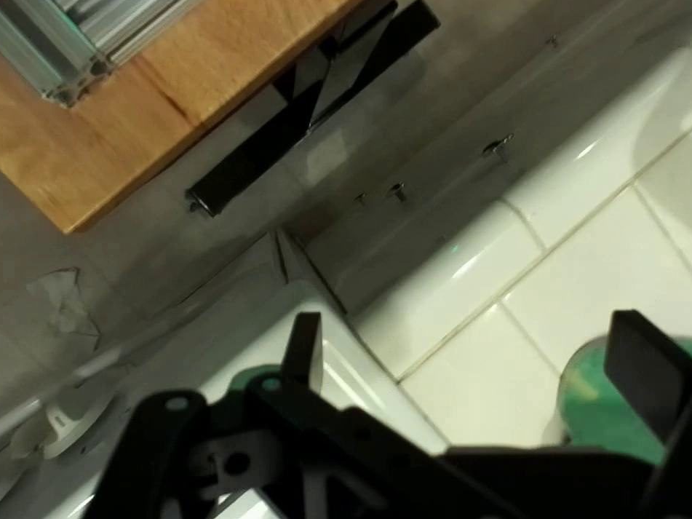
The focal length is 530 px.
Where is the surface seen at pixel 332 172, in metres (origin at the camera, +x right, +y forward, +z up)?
(-0.031, 1.237, 0.200)

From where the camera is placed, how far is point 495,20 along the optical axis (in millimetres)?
1251

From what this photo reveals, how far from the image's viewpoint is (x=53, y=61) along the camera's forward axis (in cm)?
28.7

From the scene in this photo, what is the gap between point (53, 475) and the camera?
13.06 inches

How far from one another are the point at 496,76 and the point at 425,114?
7.80 inches

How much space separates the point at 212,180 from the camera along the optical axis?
113.5 cm

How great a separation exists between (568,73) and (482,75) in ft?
2.323

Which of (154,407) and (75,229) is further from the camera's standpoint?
(75,229)

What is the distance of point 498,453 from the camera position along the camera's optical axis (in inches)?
3.76

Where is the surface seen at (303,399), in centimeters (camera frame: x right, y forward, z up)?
(-0.9, 11.0, -2.9)

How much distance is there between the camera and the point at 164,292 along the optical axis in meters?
1.204

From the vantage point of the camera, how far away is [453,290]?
317 millimetres

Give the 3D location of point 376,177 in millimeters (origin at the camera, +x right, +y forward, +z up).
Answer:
(73, 1254, 191)

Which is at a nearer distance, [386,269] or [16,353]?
[386,269]

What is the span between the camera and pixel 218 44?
12.74 inches

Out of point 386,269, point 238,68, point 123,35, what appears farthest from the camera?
point 386,269

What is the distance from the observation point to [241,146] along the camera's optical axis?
1143 millimetres

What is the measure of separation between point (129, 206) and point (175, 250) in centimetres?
13.4

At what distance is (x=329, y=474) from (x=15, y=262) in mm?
1272

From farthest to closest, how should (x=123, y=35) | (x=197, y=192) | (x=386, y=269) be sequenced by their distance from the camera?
(x=197, y=192) > (x=386, y=269) > (x=123, y=35)

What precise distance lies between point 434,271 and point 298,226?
0.937 m

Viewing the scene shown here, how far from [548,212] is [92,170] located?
0.274m

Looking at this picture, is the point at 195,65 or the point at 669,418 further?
the point at 195,65
